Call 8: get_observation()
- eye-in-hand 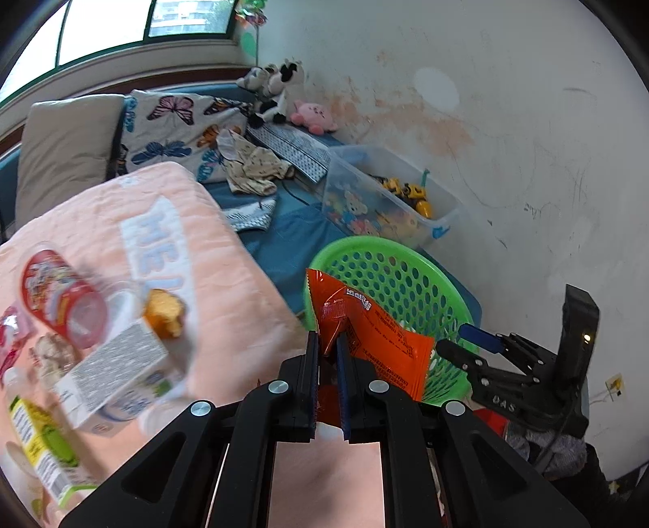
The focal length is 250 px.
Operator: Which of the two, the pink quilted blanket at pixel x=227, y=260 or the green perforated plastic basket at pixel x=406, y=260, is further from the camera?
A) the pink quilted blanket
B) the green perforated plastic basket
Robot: B
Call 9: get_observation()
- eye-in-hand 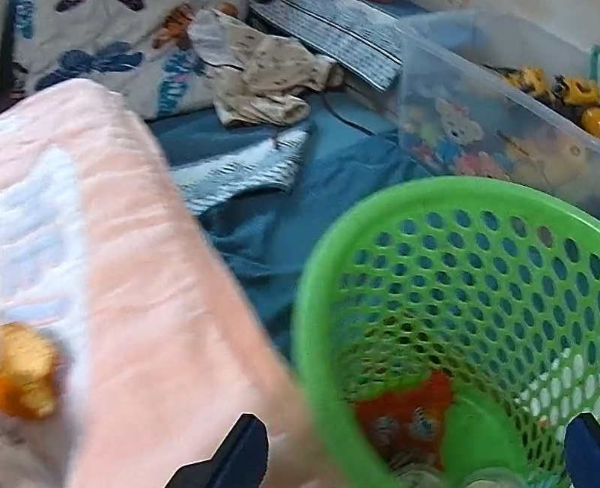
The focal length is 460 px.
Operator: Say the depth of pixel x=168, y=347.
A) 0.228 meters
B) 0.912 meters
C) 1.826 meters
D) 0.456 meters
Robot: A
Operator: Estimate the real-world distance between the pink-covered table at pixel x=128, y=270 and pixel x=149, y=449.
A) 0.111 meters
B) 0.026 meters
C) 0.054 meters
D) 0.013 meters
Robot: A
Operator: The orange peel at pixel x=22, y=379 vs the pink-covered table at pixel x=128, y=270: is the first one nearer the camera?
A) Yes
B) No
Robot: A
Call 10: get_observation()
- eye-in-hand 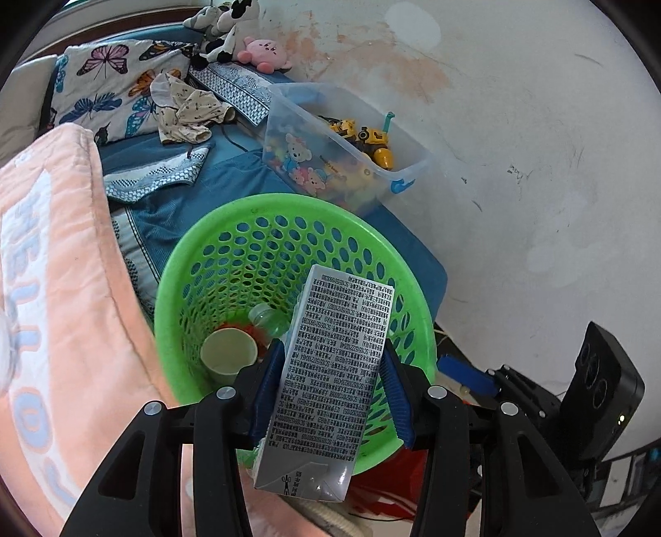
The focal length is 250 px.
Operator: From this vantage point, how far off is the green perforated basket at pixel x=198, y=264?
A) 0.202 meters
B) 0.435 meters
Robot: A
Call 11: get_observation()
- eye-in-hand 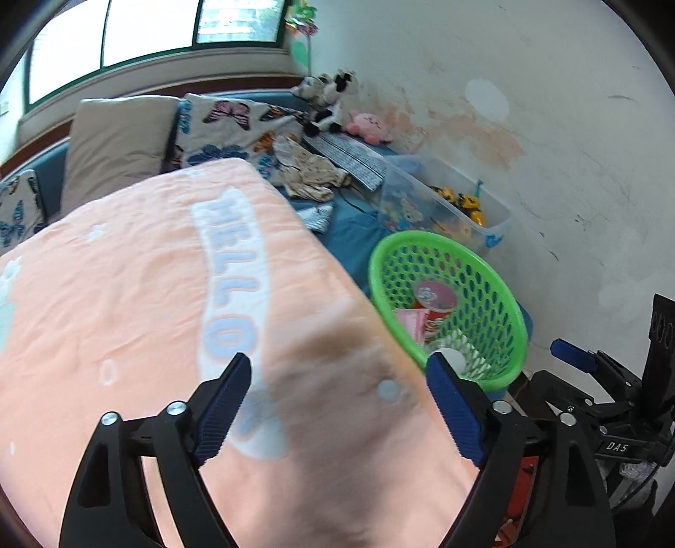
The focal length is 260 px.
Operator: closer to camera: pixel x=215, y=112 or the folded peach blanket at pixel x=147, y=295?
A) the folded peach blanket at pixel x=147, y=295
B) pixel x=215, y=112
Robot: A
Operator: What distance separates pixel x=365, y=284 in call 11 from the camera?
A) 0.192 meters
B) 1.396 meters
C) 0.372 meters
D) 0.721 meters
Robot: D
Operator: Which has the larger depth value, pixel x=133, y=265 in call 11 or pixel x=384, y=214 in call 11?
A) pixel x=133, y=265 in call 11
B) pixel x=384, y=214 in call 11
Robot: B
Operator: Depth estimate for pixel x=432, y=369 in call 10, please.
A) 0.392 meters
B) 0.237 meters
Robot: B
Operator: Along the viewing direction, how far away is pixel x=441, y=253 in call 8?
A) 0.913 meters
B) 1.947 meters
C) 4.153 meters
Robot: A
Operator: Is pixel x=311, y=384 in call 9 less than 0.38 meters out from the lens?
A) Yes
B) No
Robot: A
